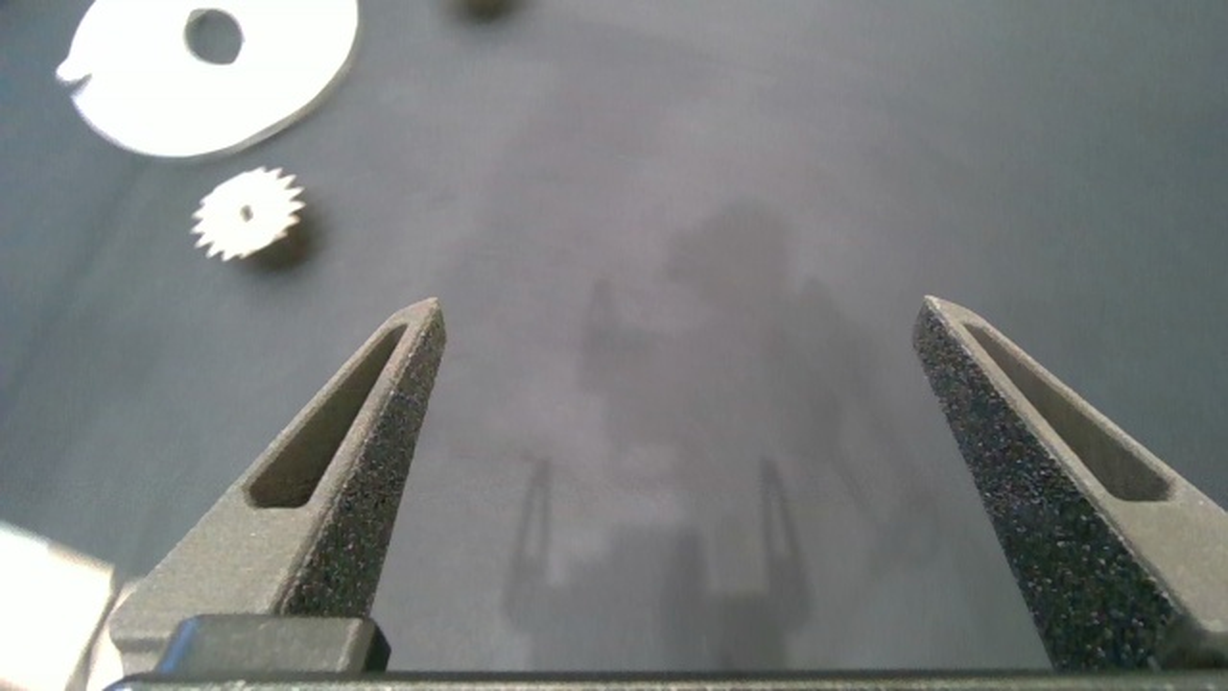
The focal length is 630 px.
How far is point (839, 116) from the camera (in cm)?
32.0
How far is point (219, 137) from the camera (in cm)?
31.9
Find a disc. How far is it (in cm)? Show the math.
Pixel: (288, 87)
Endpoints: (56, 78), (336, 78)
Apparent size = 336 - 56 = 280 px
Actual size ≈ 15.4 cm
Distance from the camera = focal length * actual size / apparent size = 630 * 15.4 / 280 = 34.6 cm
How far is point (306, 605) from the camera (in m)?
0.070
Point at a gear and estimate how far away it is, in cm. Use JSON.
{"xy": [252, 212], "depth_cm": 29.5}
